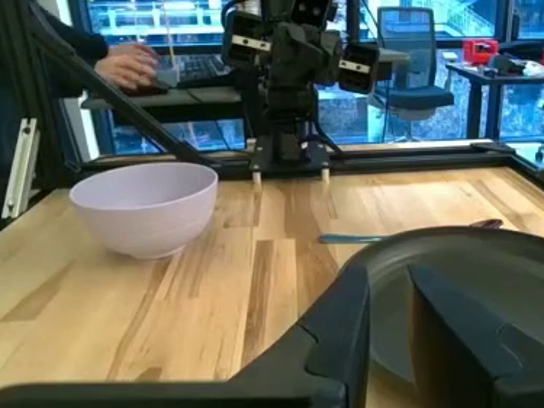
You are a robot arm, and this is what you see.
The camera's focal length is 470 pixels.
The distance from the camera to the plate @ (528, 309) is 0.378 meters.
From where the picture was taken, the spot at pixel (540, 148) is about 3.500 meters away.
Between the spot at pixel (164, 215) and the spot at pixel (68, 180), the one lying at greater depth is the spot at pixel (68, 180).
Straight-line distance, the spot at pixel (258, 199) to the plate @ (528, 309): 0.403 meters.
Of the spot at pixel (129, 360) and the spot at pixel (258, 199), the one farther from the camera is the spot at pixel (258, 199).
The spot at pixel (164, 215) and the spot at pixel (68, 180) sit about 0.375 meters from each other.
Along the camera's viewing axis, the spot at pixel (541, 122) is 3.600 meters out.
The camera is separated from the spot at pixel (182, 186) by 0.599 meters.
